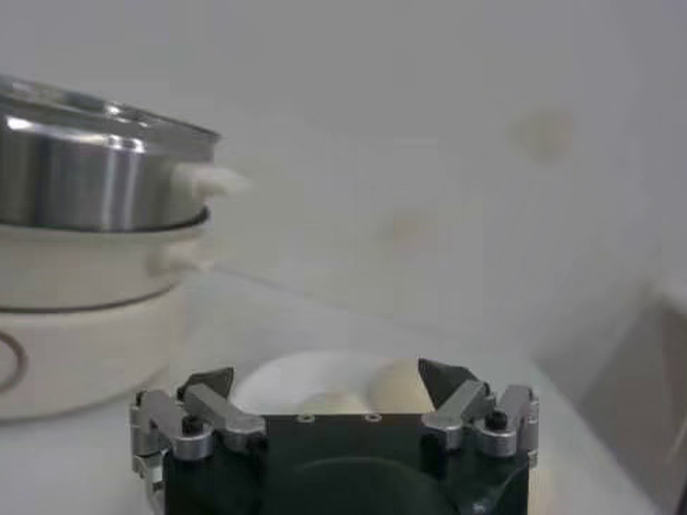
<question>How far is the surface at x=20, y=41 from me, looking through this camera?</question>
<answer>64.0 cm.</answer>
<question>Is the surface at x=532, y=209 or is the surface at x=91, y=416 the farther one from the camera?</question>
<answer>The surface at x=532, y=209.</answer>
<question>distance from camera to the surface at x=344, y=32?</question>
<answer>62.5 cm.</answer>
<question>how far is it the surface at x=20, y=41 to the surface at x=619, y=52</question>
<answer>83.4 cm.</answer>
<question>What's the distance from my viewpoint to the surface at x=333, y=207?</question>
<answer>66.7 cm.</answer>
